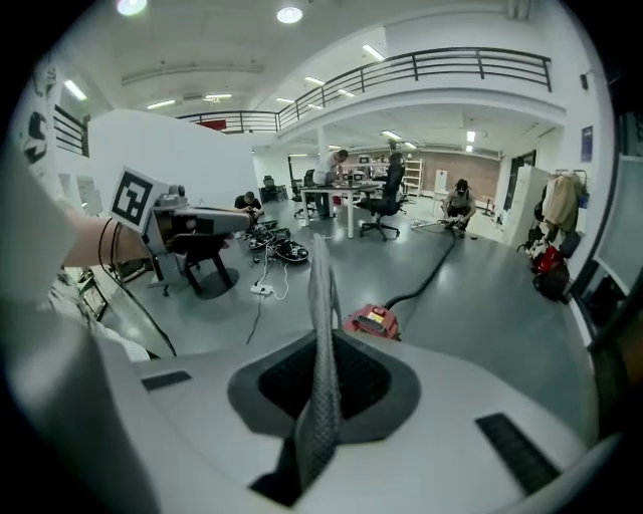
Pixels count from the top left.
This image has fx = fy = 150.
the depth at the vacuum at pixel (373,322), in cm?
54.8 centimeters from the camera.
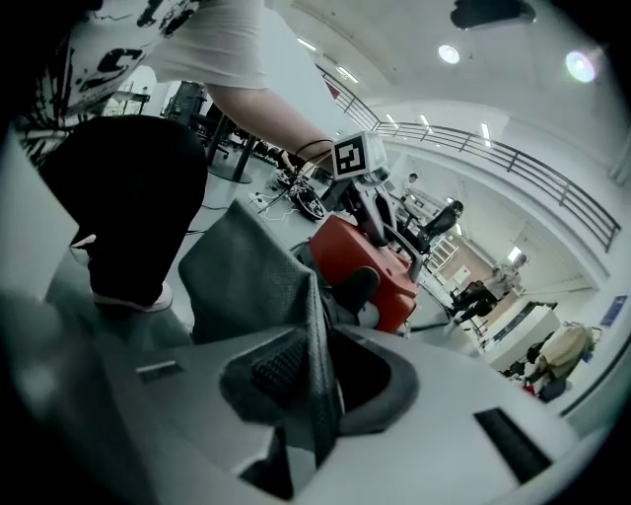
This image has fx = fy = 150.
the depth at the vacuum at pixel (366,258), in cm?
17.7 centimeters from the camera.
